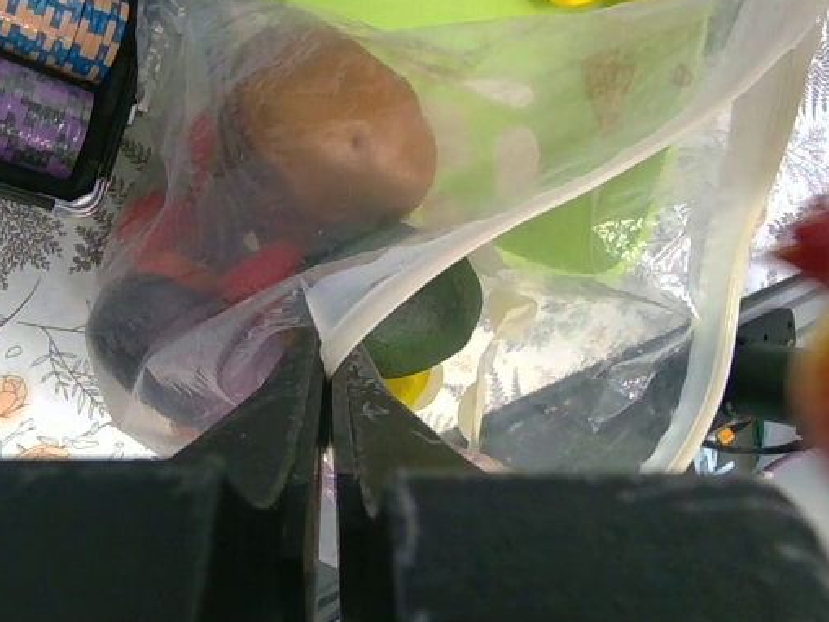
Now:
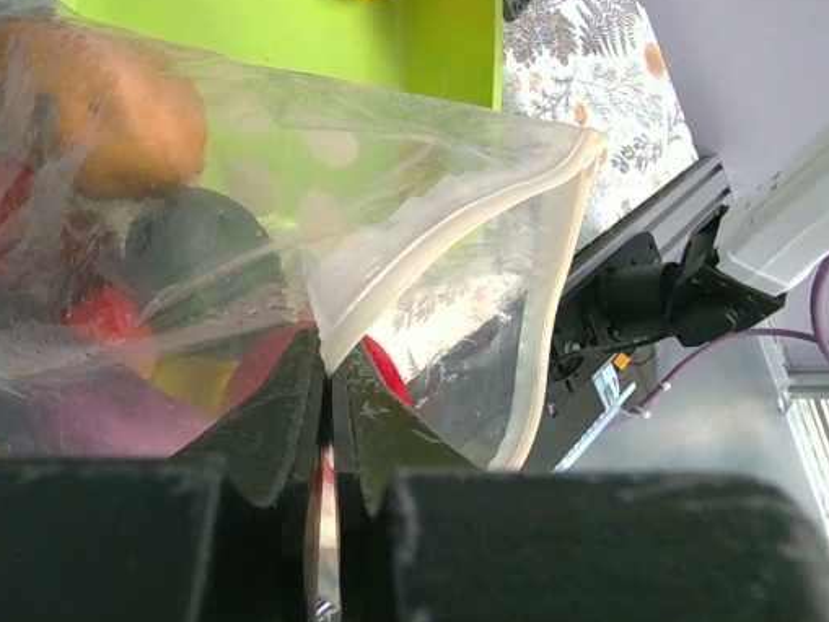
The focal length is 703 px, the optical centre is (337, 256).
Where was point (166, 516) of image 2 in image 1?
on the gripper
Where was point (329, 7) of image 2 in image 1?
[521, 7]
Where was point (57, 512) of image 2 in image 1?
on the gripper
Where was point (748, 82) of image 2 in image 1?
out of view
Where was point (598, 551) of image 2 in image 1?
on the gripper
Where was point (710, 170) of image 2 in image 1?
out of view
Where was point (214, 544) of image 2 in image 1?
on the gripper
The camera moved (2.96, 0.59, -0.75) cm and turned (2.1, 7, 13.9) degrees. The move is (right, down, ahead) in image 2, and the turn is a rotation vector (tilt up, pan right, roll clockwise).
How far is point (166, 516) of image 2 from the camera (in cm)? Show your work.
In image 1: it moves with the camera, so can't triangulate
Depth by eye ~ 3.2 cm
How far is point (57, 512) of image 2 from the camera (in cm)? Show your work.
In image 1: it moves with the camera, so can't triangulate
Depth by eye ~ 3.2 cm
